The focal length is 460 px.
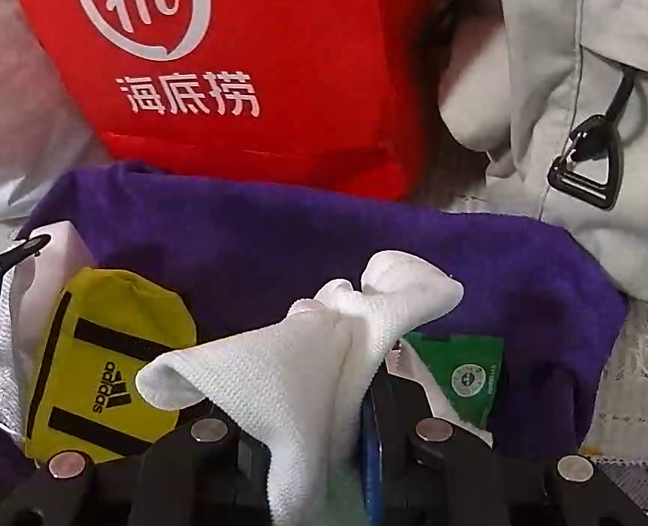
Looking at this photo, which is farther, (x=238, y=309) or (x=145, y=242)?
(x=145, y=242)

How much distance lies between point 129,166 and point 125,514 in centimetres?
25.9

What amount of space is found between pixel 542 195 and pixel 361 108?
0.093m

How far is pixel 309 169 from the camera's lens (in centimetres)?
24.2

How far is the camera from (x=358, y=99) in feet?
0.650

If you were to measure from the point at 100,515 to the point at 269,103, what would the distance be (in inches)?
7.56

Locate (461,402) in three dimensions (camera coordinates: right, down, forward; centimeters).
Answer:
(6.1, 6.3, 19.3)

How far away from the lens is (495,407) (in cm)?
18.8

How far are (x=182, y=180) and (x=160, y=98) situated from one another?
5.2cm

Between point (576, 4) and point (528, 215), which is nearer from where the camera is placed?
point (576, 4)

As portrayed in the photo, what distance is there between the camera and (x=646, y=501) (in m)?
0.147

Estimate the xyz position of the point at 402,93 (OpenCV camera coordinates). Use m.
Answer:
(0.037, -0.079, 0.204)

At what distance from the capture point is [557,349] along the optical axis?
17.1 cm

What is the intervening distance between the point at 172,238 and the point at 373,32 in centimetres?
17.5

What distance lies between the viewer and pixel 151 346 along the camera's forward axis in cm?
20.6

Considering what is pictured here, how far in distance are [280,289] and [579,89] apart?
0.179m

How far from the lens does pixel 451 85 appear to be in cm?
21.0

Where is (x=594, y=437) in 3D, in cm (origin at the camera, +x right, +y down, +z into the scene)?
(12.3, 8.3, 17.5)

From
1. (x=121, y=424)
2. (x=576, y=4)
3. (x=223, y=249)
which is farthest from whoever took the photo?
(x=223, y=249)

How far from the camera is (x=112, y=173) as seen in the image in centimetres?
28.2

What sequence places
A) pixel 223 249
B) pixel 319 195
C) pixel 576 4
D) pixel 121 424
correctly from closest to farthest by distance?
pixel 576 4, pixel 121 424, pixel 319 195, pixel 223 249

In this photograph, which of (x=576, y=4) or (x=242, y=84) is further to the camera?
(x=242, y=84)

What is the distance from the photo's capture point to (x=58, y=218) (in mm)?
288
